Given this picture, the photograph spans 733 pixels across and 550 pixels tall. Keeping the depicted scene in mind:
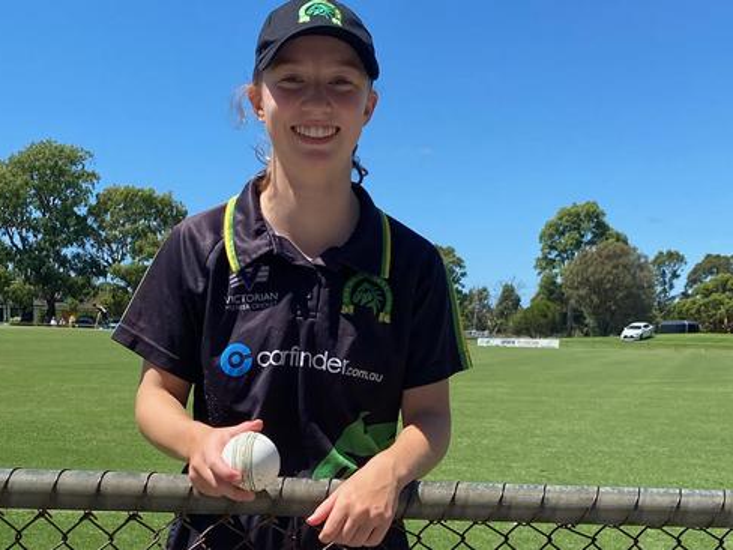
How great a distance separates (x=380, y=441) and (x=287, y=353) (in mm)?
285

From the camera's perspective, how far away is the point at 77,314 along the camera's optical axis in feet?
239

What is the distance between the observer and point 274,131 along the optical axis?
171cm

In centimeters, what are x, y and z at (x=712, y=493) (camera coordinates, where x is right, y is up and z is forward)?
(79, -50, 185)

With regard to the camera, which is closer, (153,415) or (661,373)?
(153,415)

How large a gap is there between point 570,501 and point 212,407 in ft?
2.63

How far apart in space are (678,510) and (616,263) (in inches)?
3119

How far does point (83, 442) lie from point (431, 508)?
5.44 meters

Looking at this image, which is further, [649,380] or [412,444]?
[649,380]

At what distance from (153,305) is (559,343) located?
50325 mm

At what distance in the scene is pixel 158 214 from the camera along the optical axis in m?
71.8

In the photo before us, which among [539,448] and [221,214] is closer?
[221,214]

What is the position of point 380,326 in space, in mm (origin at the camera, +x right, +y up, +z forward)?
(30, -109, 1687)

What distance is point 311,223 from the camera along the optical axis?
176cm

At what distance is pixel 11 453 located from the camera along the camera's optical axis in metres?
5.86

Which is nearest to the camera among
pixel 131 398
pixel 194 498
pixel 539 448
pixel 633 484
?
pixel 194 498

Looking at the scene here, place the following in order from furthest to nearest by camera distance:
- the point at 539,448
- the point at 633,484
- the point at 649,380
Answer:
the point at 649,380 → the point at 539,448 → the point at 633,484

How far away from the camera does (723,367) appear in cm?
2330

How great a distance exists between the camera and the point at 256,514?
5.30ft

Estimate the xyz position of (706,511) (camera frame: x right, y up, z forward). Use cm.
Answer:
(77, -54, 184)

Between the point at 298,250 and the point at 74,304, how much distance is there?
7632 cm

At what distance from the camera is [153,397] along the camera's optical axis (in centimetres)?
168

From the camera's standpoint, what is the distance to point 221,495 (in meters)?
1.51
